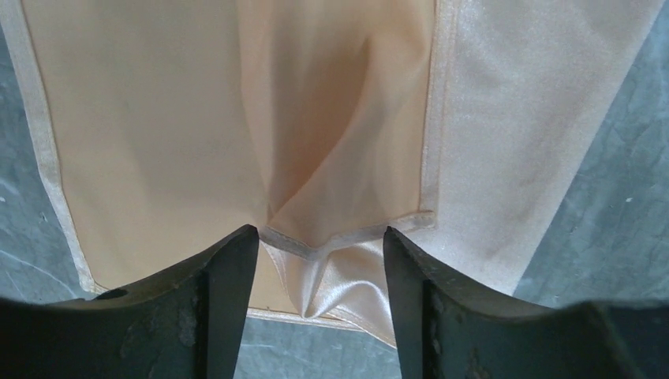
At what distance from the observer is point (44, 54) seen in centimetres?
13.6

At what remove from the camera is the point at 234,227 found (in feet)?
0.560

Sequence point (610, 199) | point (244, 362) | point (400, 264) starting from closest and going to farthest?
point (400, 264) < point (610, 199) < point (244, 362)

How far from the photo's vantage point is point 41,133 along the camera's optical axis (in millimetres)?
152

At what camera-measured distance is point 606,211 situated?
15.7 cm

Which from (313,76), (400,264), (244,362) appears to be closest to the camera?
(400,264)

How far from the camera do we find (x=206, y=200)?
0.539 feet

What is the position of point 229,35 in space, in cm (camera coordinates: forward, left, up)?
(13.0, 4.0, 6.0)

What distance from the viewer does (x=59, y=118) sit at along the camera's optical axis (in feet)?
0.487

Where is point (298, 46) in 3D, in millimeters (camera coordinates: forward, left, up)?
(130, 13, 56)

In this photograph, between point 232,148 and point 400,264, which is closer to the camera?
point 400,264

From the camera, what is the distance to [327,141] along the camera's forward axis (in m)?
0.146

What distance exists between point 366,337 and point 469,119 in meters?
0.137

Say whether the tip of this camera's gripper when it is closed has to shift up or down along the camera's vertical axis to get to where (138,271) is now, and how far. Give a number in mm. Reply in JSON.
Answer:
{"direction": "down", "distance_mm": 26}

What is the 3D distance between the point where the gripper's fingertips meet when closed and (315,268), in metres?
0.023

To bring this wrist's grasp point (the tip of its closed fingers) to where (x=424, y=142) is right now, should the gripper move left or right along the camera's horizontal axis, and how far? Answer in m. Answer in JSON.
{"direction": "right", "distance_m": 0.045}

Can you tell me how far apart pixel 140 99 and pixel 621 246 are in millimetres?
235

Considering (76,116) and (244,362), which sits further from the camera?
(244,362)

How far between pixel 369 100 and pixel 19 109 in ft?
0.499

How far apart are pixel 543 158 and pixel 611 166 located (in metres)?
0.030

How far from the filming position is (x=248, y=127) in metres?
0.147

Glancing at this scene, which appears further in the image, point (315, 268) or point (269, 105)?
point (315, 268)

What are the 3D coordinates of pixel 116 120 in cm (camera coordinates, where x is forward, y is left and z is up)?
(14.8, 9.5, 3.1)

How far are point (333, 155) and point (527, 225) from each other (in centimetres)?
10.0

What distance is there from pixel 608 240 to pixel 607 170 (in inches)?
1.54

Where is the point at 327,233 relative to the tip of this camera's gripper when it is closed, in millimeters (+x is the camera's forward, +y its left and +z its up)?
(7, -3, -2)

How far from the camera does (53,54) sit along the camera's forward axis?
13.6cm
